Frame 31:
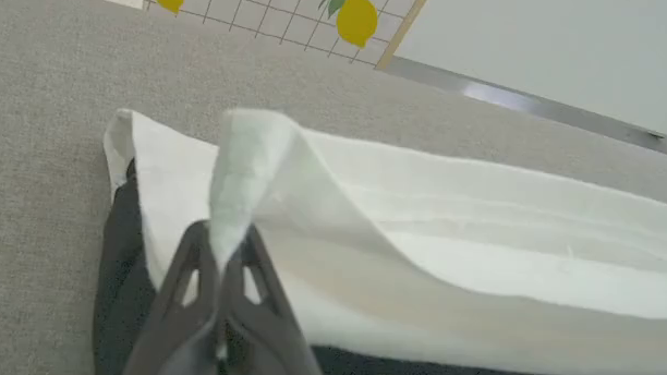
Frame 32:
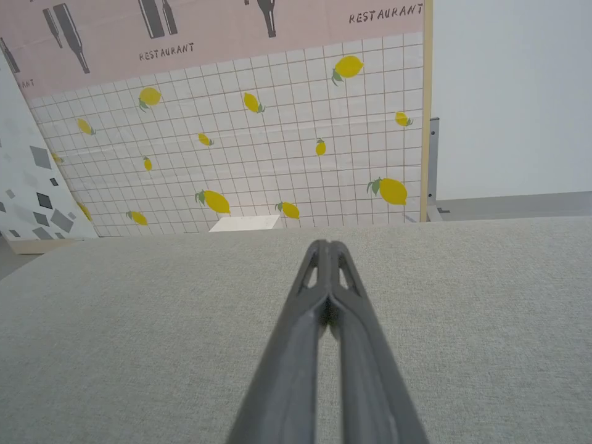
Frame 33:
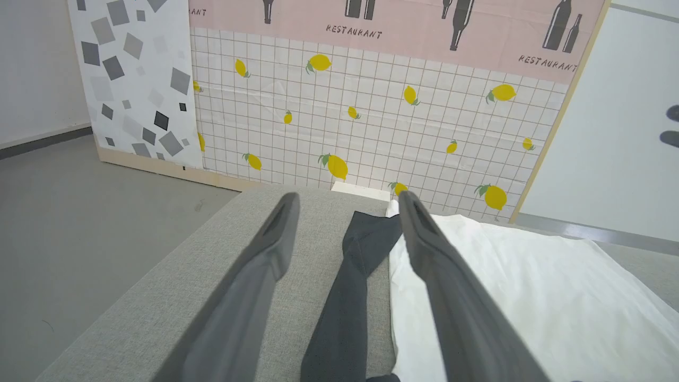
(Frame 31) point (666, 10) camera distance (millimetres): 1396
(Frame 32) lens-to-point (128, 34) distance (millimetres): 865
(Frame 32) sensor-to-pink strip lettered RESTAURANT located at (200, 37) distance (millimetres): 826
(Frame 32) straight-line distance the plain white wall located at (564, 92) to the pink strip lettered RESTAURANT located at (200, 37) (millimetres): 1053
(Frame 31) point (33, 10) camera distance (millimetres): 330
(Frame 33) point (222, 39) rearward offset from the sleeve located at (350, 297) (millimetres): 626
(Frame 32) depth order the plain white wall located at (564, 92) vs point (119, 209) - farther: point (119, 209)
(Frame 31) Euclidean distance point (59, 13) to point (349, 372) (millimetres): 299
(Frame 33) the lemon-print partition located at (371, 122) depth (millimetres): 927
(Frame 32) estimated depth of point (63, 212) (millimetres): 1272
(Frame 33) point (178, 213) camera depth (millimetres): 989
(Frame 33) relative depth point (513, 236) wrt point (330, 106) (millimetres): -509
